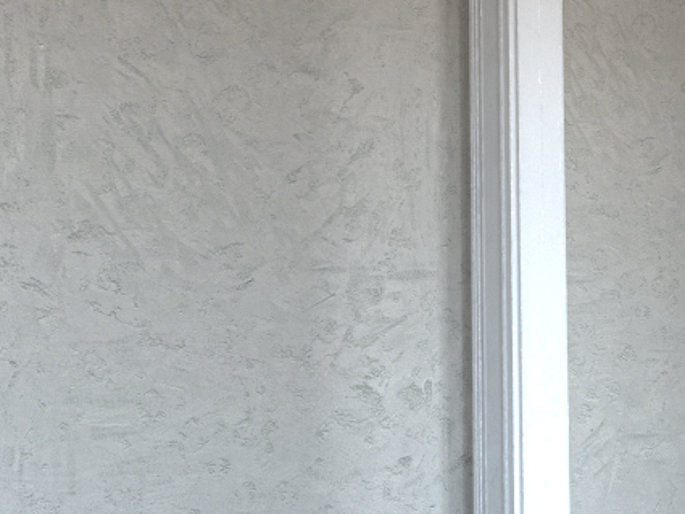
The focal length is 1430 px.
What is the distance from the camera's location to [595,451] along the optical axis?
15.5 feet

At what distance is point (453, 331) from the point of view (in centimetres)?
445

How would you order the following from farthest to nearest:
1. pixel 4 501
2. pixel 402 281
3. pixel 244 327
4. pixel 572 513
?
pixel 572 513 → pixel 402 281 → pixel 244 327 → pixel 4 501

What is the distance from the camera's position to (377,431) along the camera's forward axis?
430 cm

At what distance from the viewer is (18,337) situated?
12.4 feet

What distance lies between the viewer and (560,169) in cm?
433

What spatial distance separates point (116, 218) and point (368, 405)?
3.08 feet

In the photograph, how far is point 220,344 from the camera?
4.05 m

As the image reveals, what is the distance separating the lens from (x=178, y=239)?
400cm

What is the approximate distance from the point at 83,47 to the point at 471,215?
1268mm

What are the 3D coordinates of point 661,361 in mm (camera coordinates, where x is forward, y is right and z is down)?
(4894, 1107, 368)

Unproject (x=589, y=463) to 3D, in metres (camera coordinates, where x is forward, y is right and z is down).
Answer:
(4.70, 0.82, 0.69)

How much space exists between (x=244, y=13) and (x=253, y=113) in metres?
0.29

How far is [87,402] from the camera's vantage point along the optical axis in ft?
12.6

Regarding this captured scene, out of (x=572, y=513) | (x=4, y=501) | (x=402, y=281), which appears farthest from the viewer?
(x=572, y=513)

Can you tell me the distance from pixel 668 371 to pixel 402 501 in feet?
3.82

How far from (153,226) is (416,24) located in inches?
42.4

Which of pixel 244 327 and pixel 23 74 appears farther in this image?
pixel 244 327

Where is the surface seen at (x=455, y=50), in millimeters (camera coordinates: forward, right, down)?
(4505, 355, -654)

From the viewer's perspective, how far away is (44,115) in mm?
3825

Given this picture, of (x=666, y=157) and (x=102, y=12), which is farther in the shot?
(x=666, y=157)

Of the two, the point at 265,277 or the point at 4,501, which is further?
the point at 265,277

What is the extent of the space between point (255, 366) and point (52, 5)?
44.1 inches
